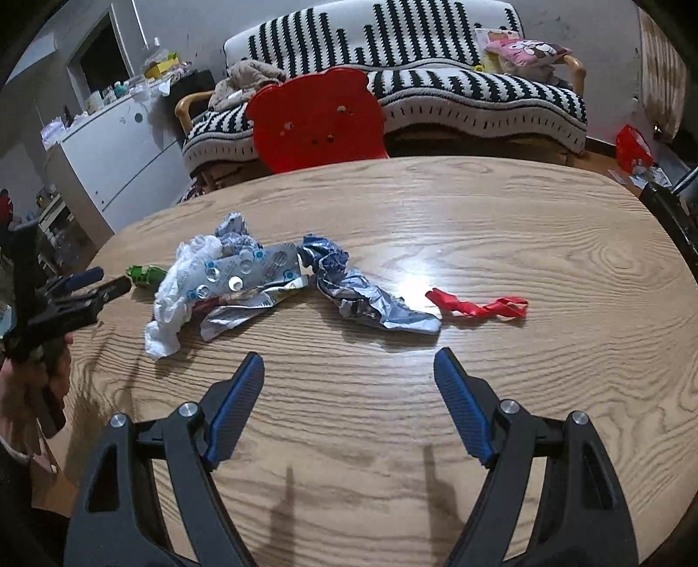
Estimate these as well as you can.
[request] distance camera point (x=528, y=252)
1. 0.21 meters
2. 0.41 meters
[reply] 1.
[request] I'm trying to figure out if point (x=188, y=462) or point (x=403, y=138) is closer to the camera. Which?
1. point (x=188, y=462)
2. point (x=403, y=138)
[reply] 1.
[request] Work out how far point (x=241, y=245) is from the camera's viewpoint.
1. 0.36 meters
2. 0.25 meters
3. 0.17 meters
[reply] 2.
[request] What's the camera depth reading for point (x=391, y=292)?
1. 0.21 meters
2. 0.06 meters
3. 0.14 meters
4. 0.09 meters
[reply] 1.
